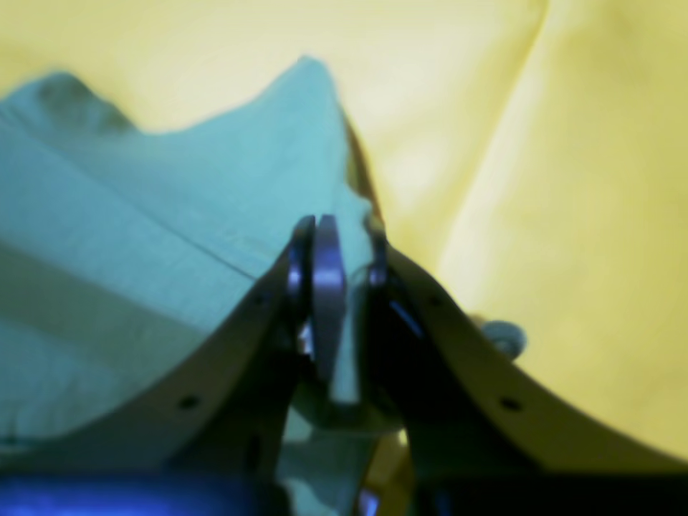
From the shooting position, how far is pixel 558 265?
0.173 m

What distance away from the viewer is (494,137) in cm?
17.6

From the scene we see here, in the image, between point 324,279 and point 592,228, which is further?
point 592,228

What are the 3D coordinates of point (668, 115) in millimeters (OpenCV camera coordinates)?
(151, -66, 180)

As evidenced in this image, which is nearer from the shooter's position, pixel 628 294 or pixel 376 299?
pixel 376 299

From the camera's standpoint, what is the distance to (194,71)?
0.172m

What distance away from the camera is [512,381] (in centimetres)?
6.2

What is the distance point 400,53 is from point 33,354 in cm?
19.6

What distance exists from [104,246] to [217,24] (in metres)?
0.108

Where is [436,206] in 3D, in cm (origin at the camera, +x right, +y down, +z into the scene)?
(4.1, -2.3, 17.3)

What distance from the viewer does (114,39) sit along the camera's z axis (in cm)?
17.2

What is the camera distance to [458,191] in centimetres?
17.4

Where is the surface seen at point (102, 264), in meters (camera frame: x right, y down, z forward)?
(-0.093, 0.003, 0.151)

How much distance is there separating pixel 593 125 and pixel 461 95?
0.062 metres

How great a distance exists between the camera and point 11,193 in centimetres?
15.1

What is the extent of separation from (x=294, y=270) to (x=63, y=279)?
11.4 centimetres

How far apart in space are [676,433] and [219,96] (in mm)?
249

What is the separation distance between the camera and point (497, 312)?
6.73 inches

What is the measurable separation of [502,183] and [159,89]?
156 mm

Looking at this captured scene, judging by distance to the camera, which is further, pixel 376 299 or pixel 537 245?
pixel 537 245

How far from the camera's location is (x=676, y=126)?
0.180 meters
